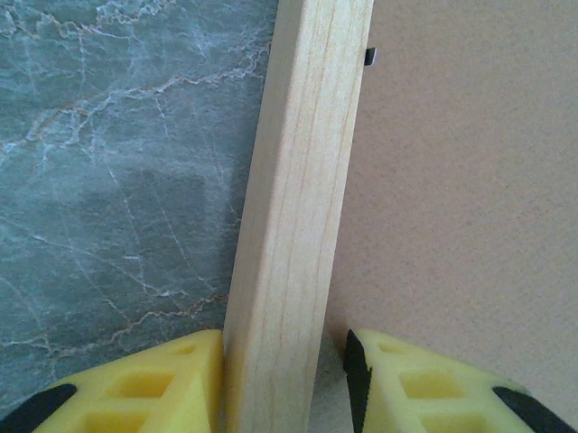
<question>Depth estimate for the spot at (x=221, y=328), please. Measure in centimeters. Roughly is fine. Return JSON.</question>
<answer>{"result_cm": 10}</answer>
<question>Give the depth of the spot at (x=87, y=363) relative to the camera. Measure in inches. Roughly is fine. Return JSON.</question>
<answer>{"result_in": 4}</answer>
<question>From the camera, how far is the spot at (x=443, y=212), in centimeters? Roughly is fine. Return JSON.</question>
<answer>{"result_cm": 13}</answer>
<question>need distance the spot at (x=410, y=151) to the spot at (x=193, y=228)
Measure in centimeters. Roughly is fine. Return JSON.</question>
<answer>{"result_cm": 8}</answer>
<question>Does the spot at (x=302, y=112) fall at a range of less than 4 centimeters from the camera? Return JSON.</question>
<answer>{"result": false}</answer>
